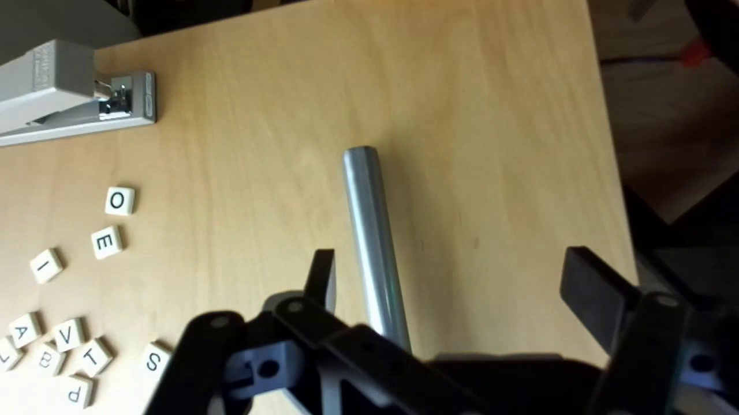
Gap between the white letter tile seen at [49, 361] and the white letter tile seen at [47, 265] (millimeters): 42 mm
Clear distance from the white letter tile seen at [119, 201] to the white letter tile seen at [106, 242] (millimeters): 8 mm
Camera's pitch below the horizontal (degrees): 77 degrees
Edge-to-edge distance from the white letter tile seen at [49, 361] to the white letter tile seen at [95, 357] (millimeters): 15 mm
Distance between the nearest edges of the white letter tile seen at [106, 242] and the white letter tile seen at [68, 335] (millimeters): 43 mm
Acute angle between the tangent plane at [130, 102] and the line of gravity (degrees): 83 degrees
